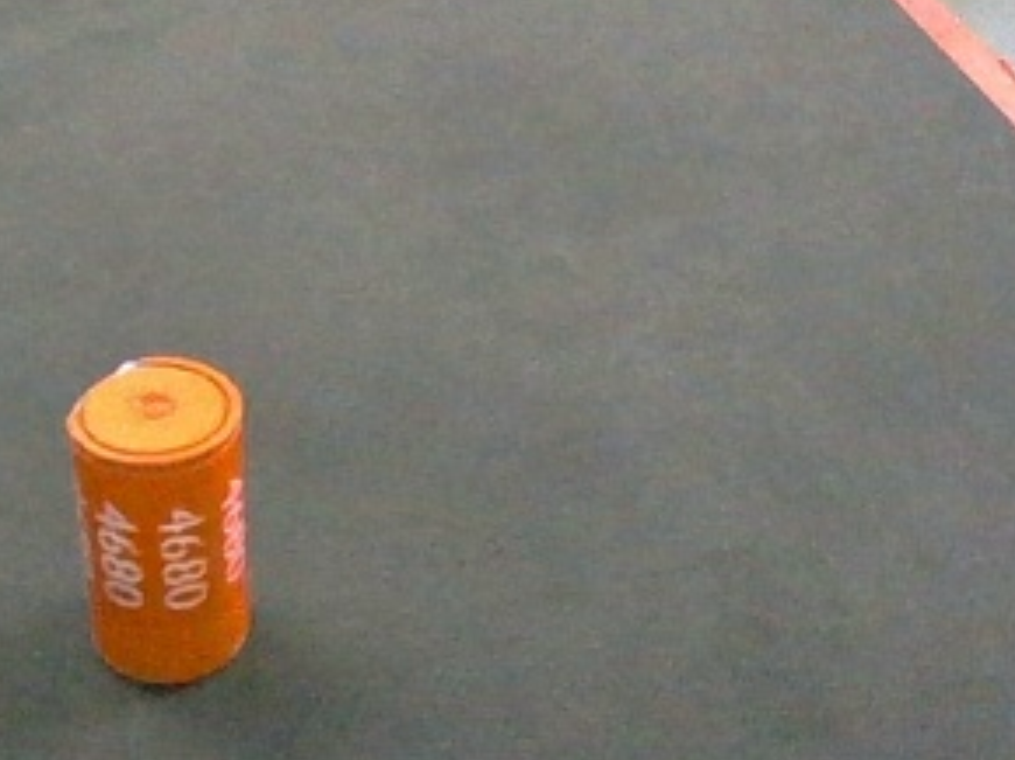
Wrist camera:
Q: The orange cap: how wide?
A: Around 4.2 cm across.
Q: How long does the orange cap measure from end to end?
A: Somewhere around 9.0 cm.
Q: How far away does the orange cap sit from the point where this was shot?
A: Maybe 35.3 cm.
